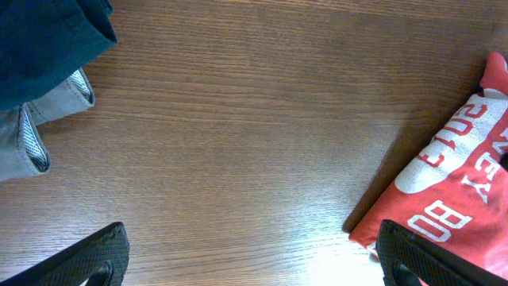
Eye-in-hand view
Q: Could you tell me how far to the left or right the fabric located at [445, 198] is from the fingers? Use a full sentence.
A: With respect to the gripper tips, the lateral displacement of the fabric located at [445, 198] is 19.5 cm right.
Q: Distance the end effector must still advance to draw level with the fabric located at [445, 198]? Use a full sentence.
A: Along the gripper's pointing direction, the fabric located at [445, 198] lies ahead of the fingertips by 13.8 cm.
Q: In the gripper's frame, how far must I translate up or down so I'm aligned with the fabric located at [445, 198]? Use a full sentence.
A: The TCP, moving up or down in gripper coordinates to center on the fabric located at [445, 198], needs to go 9.2 cm down.
